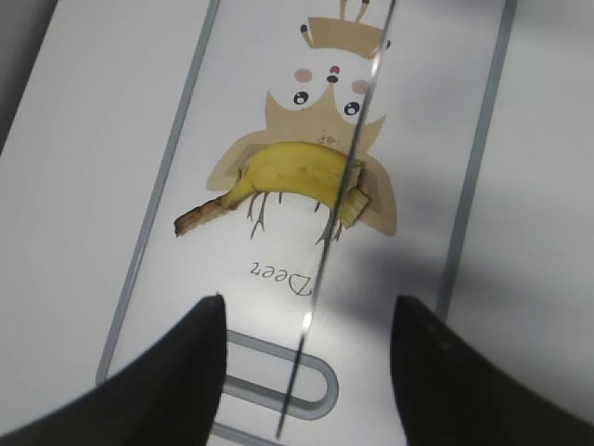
> Please say if the blade at 378,59 is on the left or right of the tool.
right
> Forward distance along the tool axis, fingertips to the banana (cm)?
18.6 centimetres
